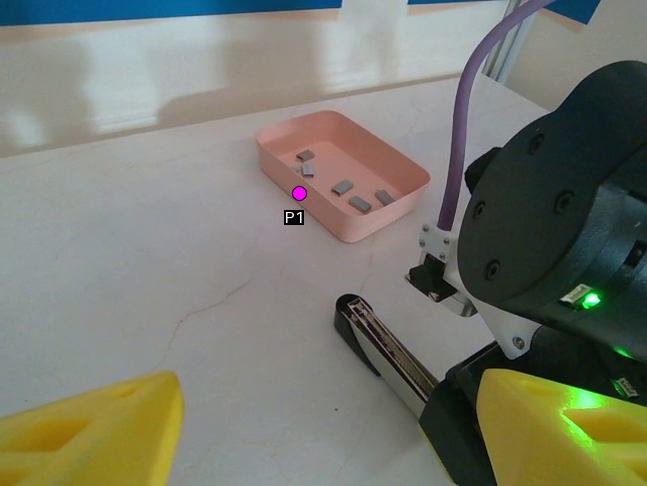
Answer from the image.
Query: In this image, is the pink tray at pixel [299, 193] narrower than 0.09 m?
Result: No.
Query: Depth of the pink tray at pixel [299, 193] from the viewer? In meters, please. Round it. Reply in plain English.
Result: It's roughly 0.43 m from the lens.
